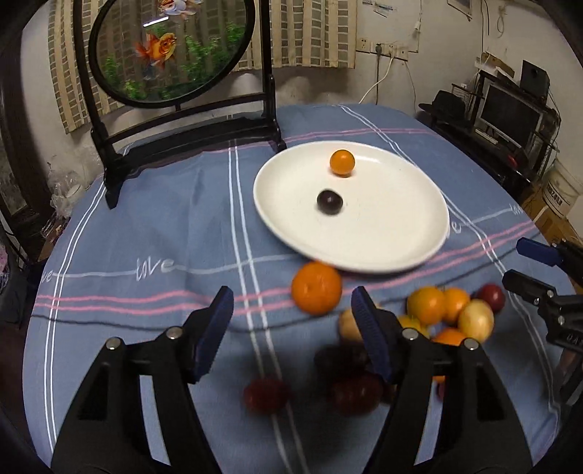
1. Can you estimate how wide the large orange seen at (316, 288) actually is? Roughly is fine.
Just about 4 cm.
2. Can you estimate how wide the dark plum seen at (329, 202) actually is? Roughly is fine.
Just about 3 cm.
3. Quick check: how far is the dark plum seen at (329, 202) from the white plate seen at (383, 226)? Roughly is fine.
Just about 7 cm.
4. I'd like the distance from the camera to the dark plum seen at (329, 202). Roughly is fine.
It's about 26 cm away.
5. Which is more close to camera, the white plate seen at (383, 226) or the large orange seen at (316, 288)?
The nearer one is the large orange.
